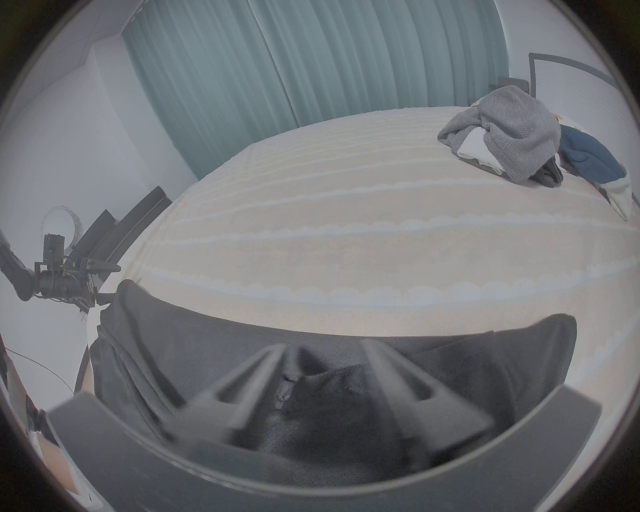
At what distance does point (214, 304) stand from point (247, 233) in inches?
4.22

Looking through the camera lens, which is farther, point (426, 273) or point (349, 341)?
point (426, 273)

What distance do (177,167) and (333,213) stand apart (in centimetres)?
247.4

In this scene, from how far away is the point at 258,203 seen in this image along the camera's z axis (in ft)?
0.919

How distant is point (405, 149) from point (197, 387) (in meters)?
0.440

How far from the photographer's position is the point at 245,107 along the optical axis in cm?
113.4

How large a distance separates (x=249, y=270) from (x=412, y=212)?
180mm

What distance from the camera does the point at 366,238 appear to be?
0.516ft

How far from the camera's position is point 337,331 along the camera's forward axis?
109 mm

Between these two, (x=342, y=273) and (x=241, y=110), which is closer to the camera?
(x=342, y=273)

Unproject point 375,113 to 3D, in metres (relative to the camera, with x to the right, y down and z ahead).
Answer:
(0.278, -0.720, 0.696)

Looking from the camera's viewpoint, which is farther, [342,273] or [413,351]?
[342,273]

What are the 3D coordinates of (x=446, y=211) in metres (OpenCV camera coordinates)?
(0.129, -0.046, 0.149)

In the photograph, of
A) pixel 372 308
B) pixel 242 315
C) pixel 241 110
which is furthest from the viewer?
pixel 241 110

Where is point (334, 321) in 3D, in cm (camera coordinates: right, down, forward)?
(1.0, 4.5, 11.5)

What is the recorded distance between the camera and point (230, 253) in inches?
8.17

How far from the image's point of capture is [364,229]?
165 mm

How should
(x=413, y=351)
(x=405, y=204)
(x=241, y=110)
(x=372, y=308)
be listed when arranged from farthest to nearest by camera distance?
1. (x=241, y=110)
2. (x=405, y=204)
3. (x=372, y=308)
4. (x=413, y=351)

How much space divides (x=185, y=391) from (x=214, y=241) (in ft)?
0.682

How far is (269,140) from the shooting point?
0.929m

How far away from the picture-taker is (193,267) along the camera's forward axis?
0.712 ft

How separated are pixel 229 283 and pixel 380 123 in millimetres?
673

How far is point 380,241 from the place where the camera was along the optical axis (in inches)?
5.90
